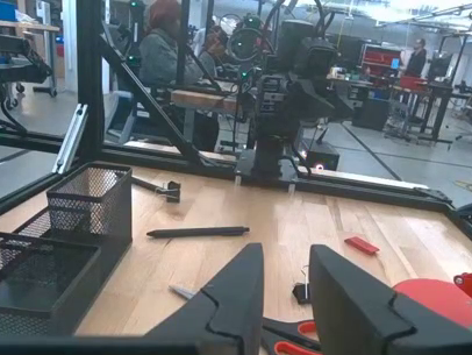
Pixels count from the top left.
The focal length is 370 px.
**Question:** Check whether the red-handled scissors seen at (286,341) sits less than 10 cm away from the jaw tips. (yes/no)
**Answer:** No.

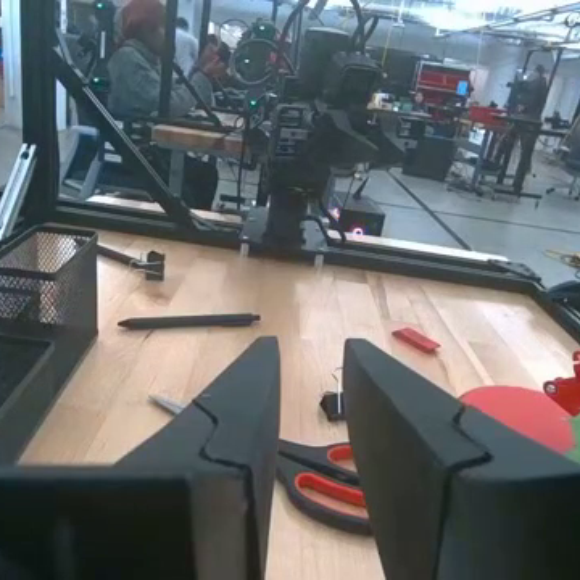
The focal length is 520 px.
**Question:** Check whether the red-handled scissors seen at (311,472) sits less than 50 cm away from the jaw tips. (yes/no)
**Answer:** Yes.

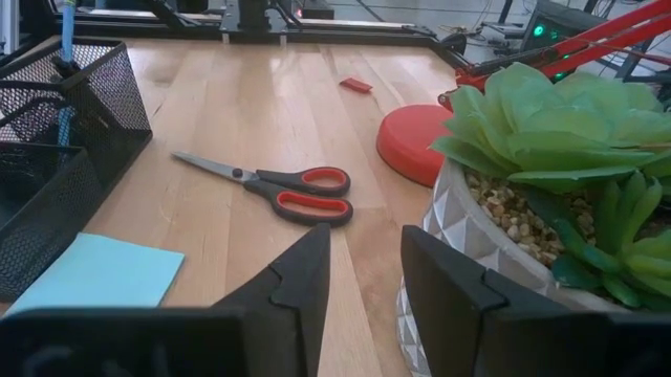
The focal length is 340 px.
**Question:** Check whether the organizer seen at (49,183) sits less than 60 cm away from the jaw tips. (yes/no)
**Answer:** Yes.

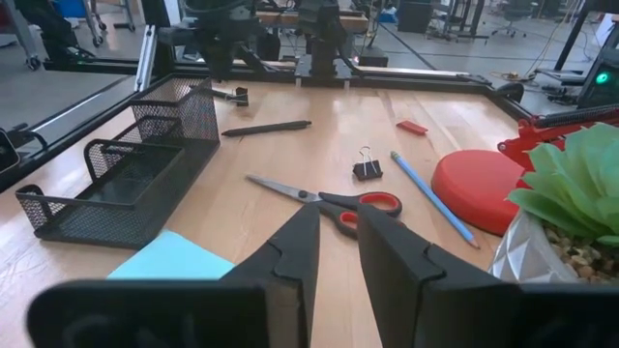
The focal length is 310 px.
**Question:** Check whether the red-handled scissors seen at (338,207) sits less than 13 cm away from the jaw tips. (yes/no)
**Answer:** No.

